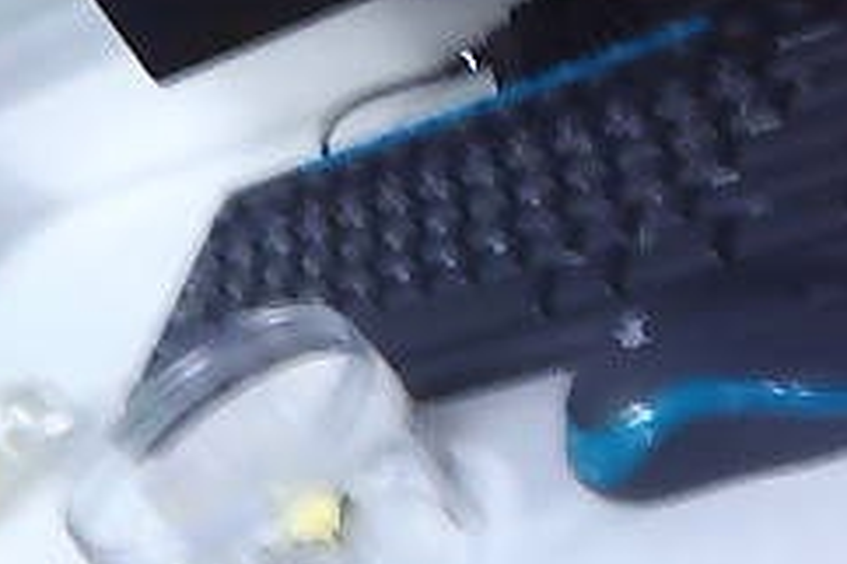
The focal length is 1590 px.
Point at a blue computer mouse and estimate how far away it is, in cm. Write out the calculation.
Pixel: (750, 369)
Endpoints: (725, 278), (776, 464)
Size in the image = √((776 − 725)² + (464 − 278)²) = 193 px
Physical size ≈ 4.9 cm
Depth = focal length × physical size / size in the image = 1590 × 4.9 / 193 = 40.4 cm
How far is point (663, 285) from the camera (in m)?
0.45
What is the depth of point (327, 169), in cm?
63.0
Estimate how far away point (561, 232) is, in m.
0.50
